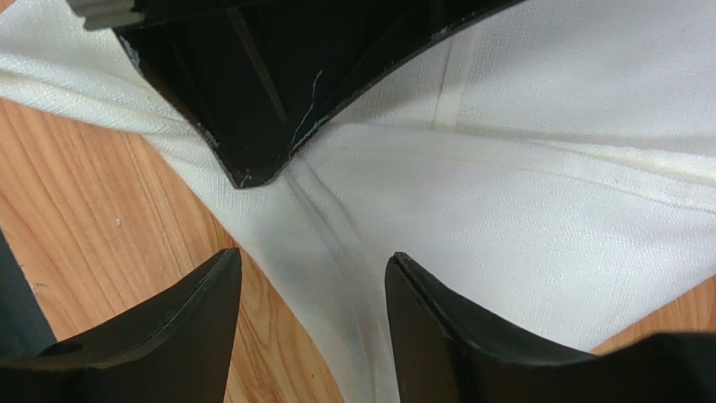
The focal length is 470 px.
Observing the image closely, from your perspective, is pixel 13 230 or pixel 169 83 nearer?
pixel 169 83

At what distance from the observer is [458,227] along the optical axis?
7.33 inches

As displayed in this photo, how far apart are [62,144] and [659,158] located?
225 millimetres

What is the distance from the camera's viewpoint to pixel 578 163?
0.626 feet

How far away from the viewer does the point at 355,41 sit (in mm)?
108

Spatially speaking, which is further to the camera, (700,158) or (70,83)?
(700,158)

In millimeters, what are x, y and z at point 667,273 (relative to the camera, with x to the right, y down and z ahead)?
(128, 30, 206)

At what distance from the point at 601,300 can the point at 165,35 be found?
0.637ft

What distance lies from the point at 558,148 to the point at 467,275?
0.06 meters

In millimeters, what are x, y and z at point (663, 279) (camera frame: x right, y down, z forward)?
(127, 33, 206)

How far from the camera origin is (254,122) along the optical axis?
12.5 cm

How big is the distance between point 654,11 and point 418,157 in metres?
0.11

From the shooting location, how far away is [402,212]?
18.0 centimetres

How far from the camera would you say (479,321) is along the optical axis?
3.58 inches

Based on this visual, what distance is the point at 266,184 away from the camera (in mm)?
164

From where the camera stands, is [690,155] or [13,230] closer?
[13,230]

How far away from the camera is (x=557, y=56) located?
0.18 meters

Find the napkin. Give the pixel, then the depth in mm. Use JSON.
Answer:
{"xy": [563, 166], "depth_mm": 190}
